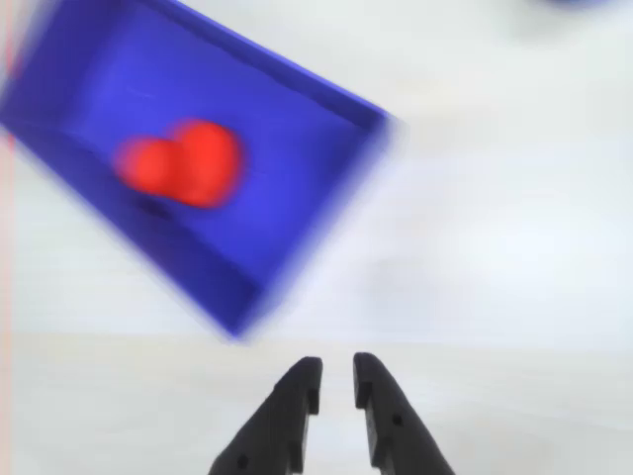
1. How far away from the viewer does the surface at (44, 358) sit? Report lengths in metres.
0.296 m
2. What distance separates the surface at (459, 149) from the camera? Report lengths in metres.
0.211 m
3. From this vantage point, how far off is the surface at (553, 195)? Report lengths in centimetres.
19.1 cm
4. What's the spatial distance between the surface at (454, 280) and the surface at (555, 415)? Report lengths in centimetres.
8.3 cm
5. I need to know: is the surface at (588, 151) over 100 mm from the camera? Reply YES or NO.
YES
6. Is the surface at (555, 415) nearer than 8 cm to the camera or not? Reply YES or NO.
NO
